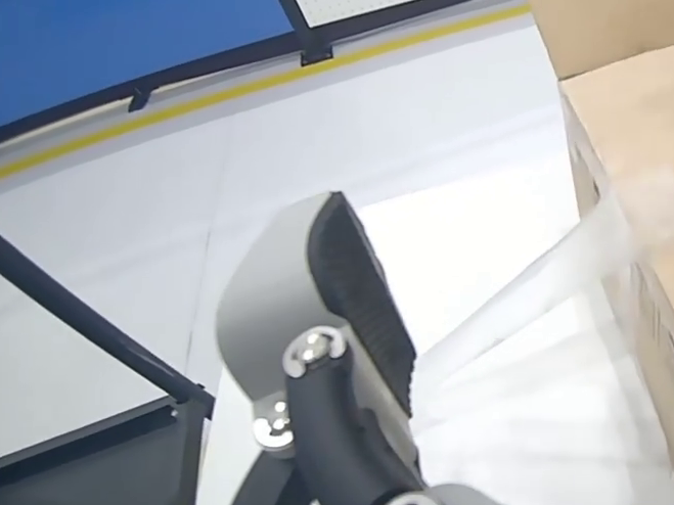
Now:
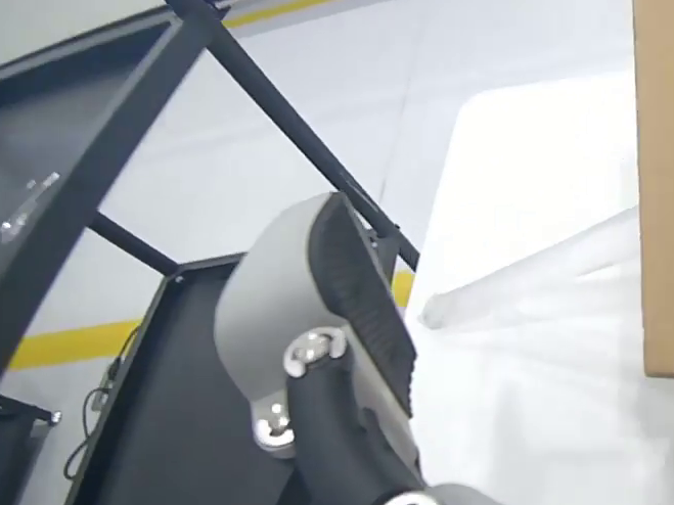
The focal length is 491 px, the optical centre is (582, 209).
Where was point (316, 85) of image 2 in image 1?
[101, 231]
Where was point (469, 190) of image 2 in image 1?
hidden
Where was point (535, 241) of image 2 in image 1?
hidden
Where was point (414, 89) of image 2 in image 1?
[225, 219]
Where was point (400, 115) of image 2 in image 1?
[210, 250]
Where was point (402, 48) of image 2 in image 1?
[207, 177]
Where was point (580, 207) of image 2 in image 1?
hidden
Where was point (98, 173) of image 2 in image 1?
out of view
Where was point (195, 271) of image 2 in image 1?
out of view
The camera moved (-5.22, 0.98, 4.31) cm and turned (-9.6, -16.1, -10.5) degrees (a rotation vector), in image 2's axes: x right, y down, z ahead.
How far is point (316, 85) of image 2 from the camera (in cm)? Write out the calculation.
Same point in image 1: (101, 231)
Lens distortion: too large to triangulate
Depth by eye ≈ 171.3 cm
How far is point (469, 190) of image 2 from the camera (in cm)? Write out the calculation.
Same point in image 1: hidden, so can't triangulate
Depth by eye ≈ 41.8 cm
